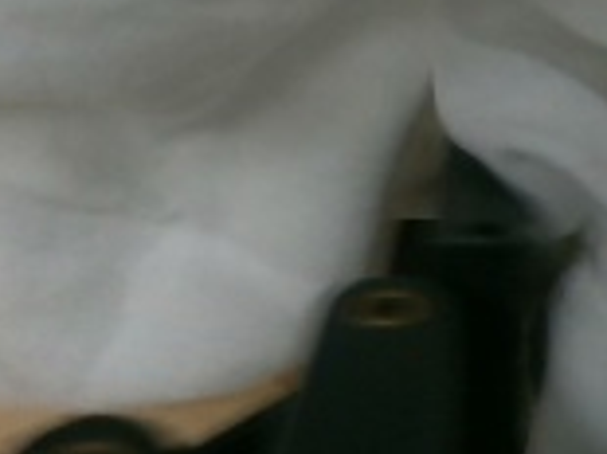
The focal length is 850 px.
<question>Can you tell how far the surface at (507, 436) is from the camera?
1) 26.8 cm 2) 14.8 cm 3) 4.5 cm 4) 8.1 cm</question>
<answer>4</answer>
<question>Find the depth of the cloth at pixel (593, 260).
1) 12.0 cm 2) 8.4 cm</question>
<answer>2</answer>
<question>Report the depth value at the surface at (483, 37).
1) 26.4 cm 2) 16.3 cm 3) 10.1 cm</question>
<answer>3</answer>
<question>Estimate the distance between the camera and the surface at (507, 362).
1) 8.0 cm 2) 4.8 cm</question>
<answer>1</answer>
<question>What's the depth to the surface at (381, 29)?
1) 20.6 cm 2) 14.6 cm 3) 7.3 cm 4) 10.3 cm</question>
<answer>4</answer>
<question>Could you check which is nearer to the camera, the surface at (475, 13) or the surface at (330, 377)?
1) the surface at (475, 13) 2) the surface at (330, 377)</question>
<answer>2</answer>
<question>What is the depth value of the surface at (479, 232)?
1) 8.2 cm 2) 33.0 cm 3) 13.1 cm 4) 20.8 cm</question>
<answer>1</answer>
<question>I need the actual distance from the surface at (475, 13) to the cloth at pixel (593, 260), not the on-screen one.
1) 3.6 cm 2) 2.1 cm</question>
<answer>1</answer>
